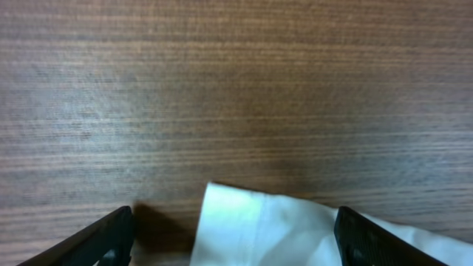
Horizontal alignment with the white fabric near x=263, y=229 requires moving which way, left or right?
=> Right
How far is it, along the gripper's heading, from the fingertips to the white fabric?
=> About 0.006 m
As viewed from the wrist camera, by how much is the white fabric above or below the gripper's line?
=> 0.013 m down
